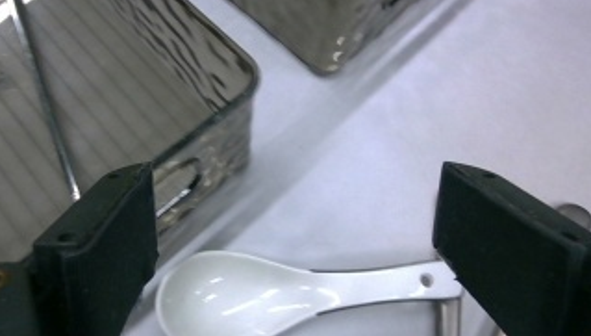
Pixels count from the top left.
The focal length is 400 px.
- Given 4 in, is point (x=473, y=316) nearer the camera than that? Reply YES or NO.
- NO
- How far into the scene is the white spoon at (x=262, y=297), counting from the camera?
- ~7.2 in
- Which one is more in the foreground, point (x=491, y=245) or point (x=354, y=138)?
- point (x=491, y=245)
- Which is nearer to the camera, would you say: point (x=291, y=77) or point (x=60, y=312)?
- point (x=60, y=312)
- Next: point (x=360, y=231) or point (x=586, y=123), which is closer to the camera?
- point (x=360, y=231)
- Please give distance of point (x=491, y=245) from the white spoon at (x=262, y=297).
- ~4.7 in
